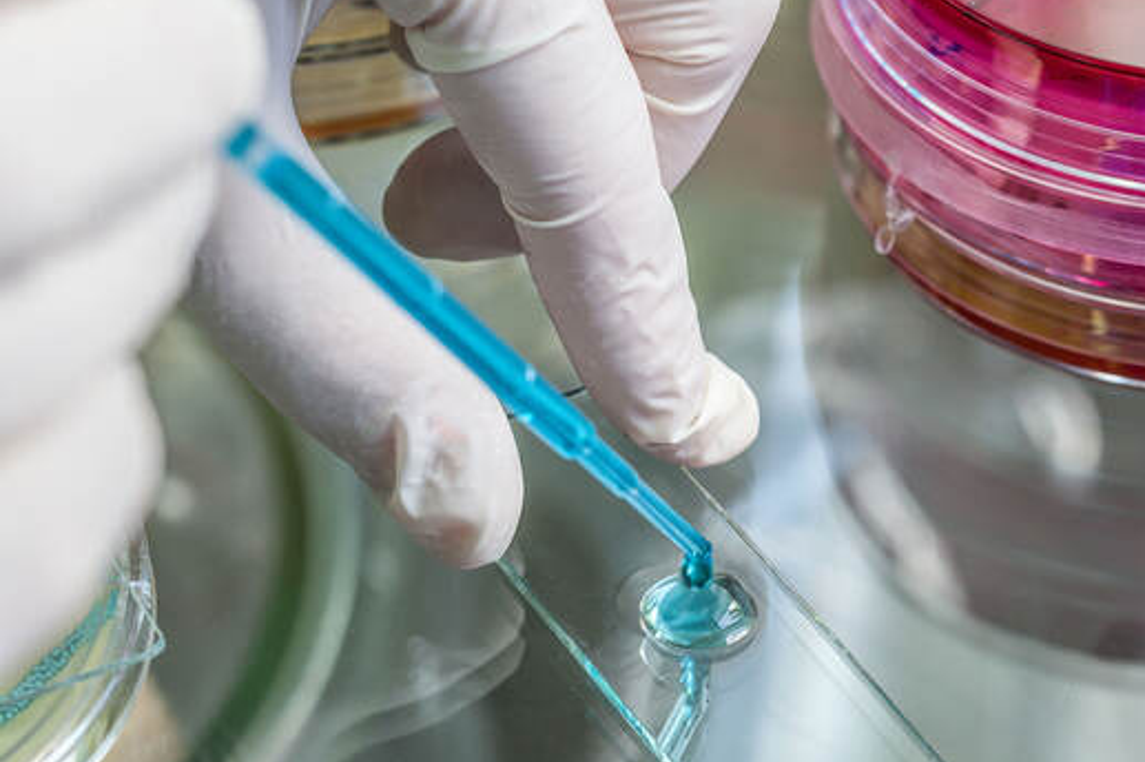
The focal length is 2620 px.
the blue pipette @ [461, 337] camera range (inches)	12.7
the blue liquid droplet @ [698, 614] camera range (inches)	14.8
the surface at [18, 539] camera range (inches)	11.1
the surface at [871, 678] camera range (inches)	14.4
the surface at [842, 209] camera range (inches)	17.6
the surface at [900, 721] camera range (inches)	14.2
